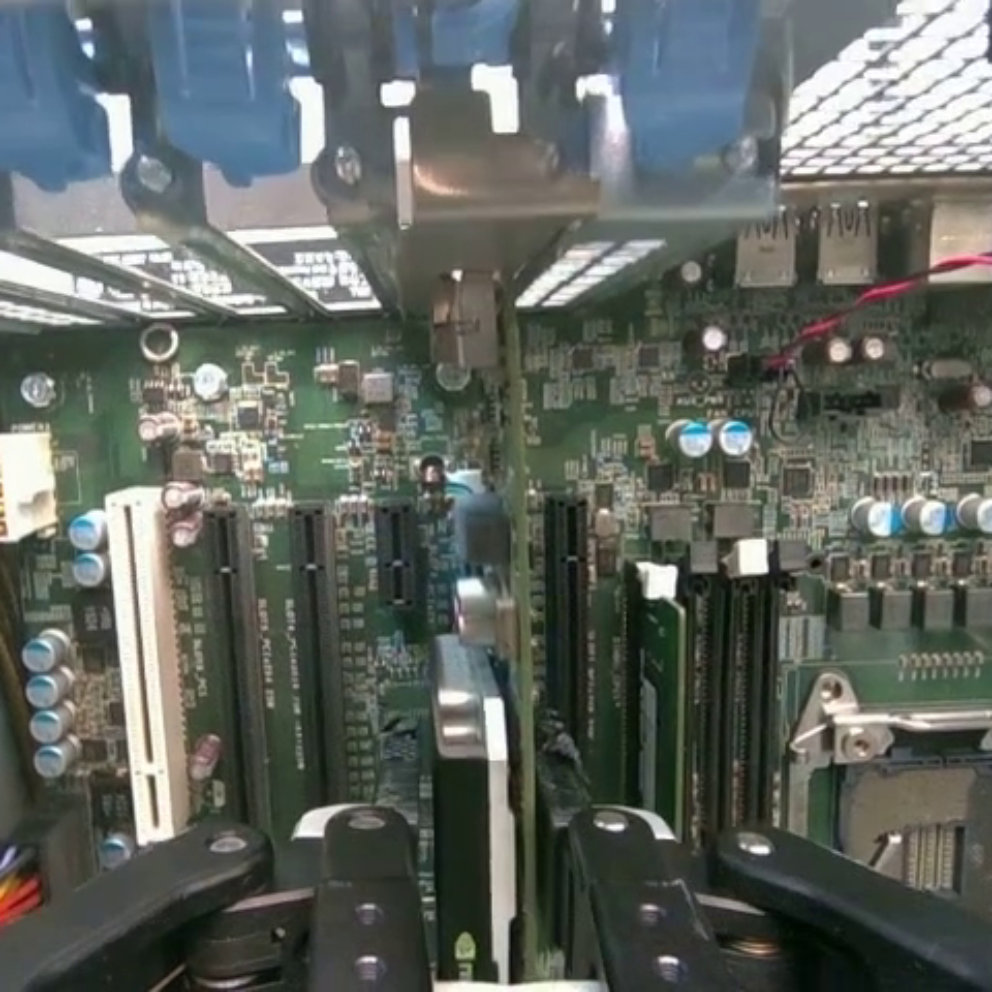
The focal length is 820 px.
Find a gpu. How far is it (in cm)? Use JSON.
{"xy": [472, 755], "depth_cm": 12.8}
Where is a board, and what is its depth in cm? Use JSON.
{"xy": [292, 393], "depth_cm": 19.7}
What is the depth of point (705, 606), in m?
0.198
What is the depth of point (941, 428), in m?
0.197
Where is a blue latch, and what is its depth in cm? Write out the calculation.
Pixel: (218, 81)
Edge pixels: (159, 97), (286, 81)
Size in the image = sqrt((286 - 159)**2 + (97 - 81)**2) = 128 px
Actual size ~ 1.1 cm
Distance = focal length * actual size / size in the image = 820 * 1.1 / 128 = 7.0 cm
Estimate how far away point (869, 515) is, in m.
0.192
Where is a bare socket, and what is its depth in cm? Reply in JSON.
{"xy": [933, 784], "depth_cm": 20.7}
